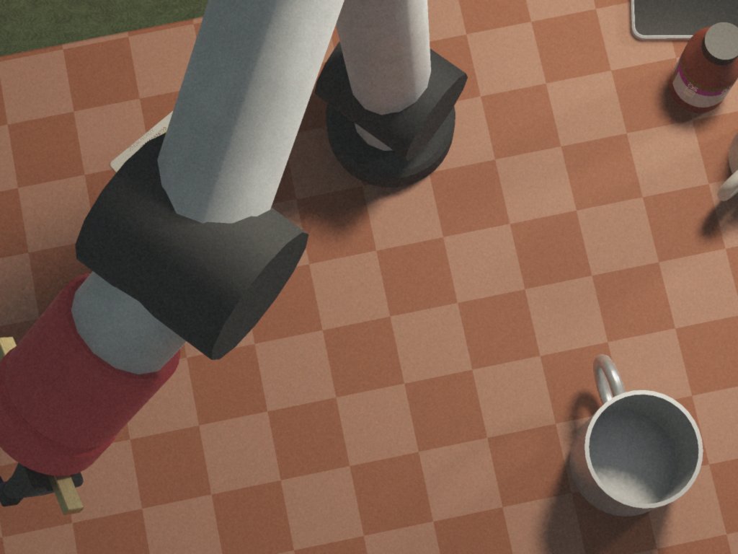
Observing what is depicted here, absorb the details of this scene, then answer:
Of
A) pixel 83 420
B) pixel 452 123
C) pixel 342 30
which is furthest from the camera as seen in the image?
pixel 452 123

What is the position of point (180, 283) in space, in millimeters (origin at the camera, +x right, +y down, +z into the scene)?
(-90, 3, 752)

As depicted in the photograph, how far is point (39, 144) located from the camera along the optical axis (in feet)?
4.242

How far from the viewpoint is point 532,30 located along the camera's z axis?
1.310 m

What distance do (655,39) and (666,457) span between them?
0.344 meters

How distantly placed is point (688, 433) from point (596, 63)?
12.82 inches

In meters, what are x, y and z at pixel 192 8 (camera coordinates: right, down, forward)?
(-0.243, -0.370, 2.176)

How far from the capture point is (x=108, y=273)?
0.774 m

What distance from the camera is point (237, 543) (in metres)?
1.224

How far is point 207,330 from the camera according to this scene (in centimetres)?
75.7

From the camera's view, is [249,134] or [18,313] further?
[18,313]

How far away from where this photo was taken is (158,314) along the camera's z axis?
2.537ft

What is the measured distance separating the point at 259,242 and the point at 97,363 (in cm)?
11.5

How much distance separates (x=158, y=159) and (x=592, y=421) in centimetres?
49.2

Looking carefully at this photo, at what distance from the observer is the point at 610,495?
113.4 cm

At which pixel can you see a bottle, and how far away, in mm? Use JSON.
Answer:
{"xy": [706, 68], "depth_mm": 1215}

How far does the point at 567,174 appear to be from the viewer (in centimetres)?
128.3

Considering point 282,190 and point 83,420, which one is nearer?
point 83,420
